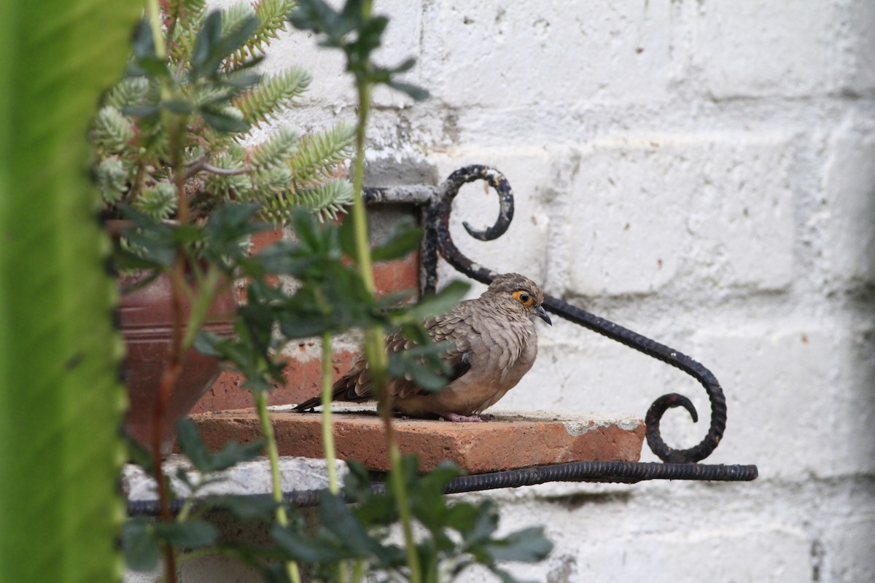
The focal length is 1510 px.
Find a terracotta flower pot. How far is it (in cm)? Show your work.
Position in the image: (154, 354)
Opposite edges: (162, 450), (169, 279)
Apparent size = sqrt((169 - 162)^2 + (450 - 279)^2) = 171 px
Actual size ≈ 8.4 cm
Distance from the camera = focal length * actual size / apparent size = 1510 * 8.4 / 171 = 74.2 cm
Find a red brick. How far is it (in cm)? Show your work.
Position in the image: (442, 438)
Opposite edges: (201, 431), (642, 441)
Apparent size = sqrt((642 - 201)^2 + (441 - 431)^2) = 441 px
Actual size ≈ 24.2 cm
Distance from the camera = focal length * actual size / apparent size = 1510 * 24.2 / 441 = 82.9 cm
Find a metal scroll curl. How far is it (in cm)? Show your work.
Position in the image: (585, 317)
Opposite edges: (440, 186), (718, 441)
Apparent size = sqrt((718 - 440)^2 + (441 - 186)^2) = 377 px
Actual size ≈ 23.5 cm
Distance from the camera = focal length * actual size / apparent size = 1510 * 23.5 / 377 = 94.1 cm
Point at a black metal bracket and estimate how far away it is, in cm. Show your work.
Position in the image: (613, 331)
Opposite edges: (364, 196), (749, 480)
Apparent size = sqrt((749 - 364)^2 + (480 - 196)^2) = 478 px
Actual size ≈ 29.6 cm
Distance from the camera = focal length * actual size / apparent size = 1510 * 29.6 / 478 = 93.5 cm
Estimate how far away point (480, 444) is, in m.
0.799
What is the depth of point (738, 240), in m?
1.134
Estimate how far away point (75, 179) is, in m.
0.512
